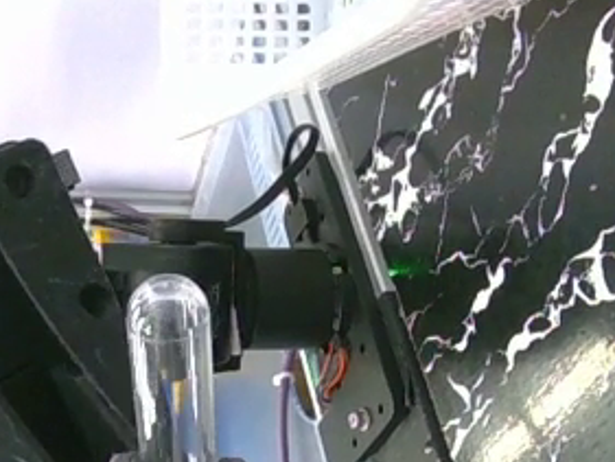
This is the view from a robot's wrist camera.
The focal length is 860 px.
**Question:** The spot at pixel (x=576, y=414) is how far from the camera?
**Answer:** 34.9 cm

**Question:** Calculate the distance from the spot at pixel (x=517, y=460) to the spot at pixel (x=576, y=414).
**Answer:** 4.4 cm

**Question:** How far off is the spot at pixel (x=550, y=163) from whoever took this picture?
**Answer:** 37.5 cm

